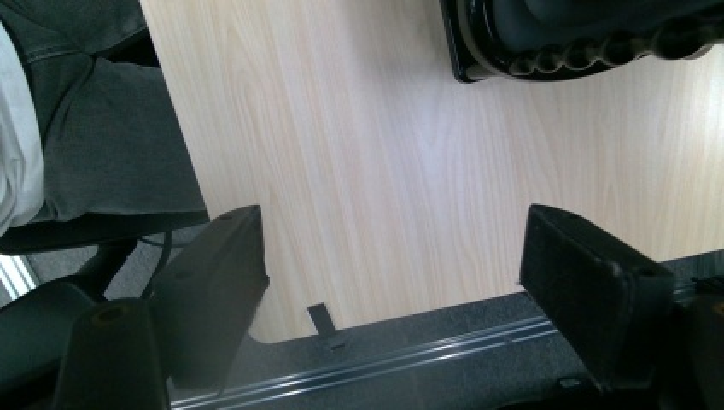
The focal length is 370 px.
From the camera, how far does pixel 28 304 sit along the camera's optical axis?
1.147 ft

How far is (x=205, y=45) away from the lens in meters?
0.339

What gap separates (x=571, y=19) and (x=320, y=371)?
1.216 m

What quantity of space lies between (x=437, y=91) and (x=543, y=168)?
0.466 feet

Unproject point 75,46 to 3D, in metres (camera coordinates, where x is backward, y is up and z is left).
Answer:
(-0.434, 0.186, 0.336)

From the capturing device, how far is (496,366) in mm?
1237

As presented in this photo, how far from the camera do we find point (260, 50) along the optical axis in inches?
13.51

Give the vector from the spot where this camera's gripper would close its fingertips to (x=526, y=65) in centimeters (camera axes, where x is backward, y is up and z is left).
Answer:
(-12.8, 9.7, -9.9)

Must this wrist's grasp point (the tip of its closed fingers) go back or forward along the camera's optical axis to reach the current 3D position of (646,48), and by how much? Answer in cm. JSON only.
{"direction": "forward", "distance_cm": 3.7}

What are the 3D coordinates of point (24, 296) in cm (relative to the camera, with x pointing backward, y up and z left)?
(-35.1, -8.8, 32.0)

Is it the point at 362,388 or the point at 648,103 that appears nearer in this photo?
the point at 648,103

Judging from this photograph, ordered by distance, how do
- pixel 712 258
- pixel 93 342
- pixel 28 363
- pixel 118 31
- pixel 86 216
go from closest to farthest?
pixel 93 342 → pixel 28 363 → pixel 118 31 → pixel 86 216 → pixel 712 258

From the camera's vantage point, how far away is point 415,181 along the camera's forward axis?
388 millimetres

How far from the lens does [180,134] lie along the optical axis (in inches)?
17.44

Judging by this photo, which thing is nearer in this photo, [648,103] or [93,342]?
[93,342]

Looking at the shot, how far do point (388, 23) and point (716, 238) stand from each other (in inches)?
17.66

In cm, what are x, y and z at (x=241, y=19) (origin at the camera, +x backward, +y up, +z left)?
(-33.5, 16.8, 10.9)

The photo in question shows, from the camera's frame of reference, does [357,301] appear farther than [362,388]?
No

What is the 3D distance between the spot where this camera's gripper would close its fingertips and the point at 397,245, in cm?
29.9

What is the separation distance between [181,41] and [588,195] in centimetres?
44.1

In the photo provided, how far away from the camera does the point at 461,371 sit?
4.053ft

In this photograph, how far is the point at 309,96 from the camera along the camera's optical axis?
35.8 centimetres

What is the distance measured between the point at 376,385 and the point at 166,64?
117.6cm

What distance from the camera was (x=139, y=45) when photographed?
0.476 m

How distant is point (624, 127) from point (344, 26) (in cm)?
30.5

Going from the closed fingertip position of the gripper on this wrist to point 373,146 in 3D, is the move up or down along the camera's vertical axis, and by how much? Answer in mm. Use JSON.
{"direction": "up", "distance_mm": 65}

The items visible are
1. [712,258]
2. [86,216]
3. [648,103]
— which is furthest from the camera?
[712,258]
